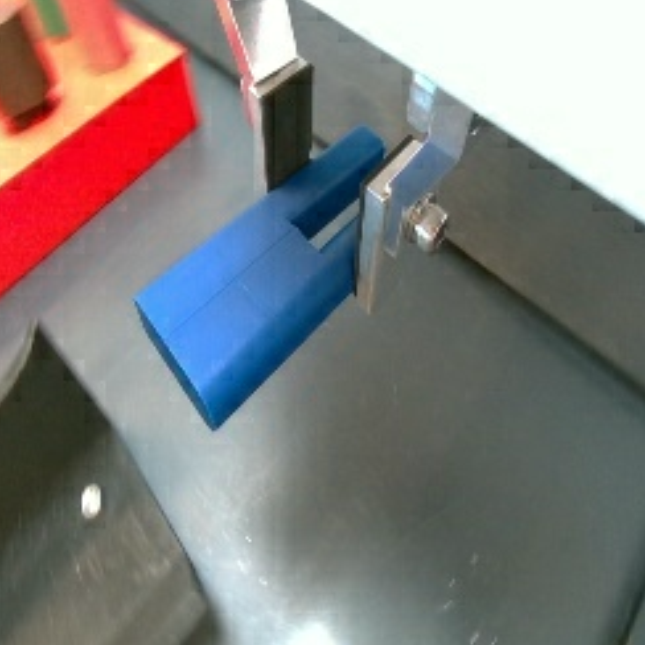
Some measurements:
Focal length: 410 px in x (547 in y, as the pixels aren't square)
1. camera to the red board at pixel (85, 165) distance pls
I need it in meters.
0.287 meters
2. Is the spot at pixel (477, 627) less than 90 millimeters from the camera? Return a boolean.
false
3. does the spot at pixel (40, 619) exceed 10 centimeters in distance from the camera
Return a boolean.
true
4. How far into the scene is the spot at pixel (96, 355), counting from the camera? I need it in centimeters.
24.8 centimeters
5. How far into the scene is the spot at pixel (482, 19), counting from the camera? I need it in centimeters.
6.1 centimeters
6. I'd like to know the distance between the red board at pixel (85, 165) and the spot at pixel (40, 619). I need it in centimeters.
21.8 centimeters
